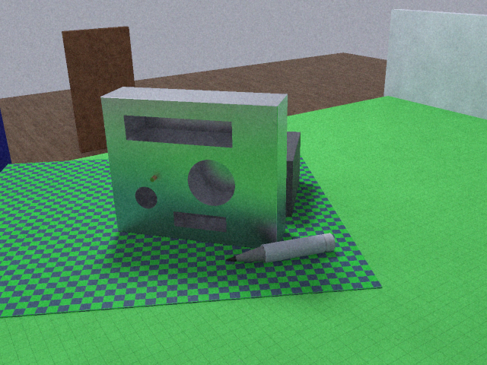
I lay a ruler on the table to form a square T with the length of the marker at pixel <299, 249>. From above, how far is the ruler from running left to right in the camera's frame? 73°
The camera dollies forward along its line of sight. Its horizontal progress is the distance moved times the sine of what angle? 67°
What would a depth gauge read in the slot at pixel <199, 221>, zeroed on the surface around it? 2.6 cm
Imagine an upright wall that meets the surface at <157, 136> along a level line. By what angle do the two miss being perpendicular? 0°
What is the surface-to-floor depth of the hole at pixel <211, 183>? 3.4 cm
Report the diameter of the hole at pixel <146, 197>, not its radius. 2.4 cm
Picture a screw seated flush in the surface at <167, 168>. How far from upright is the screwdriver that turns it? 90°
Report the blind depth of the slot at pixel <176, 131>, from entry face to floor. 4.2 cm
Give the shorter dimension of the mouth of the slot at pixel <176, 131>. 2.4 cm
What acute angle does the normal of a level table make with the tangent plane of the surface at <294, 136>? 90°
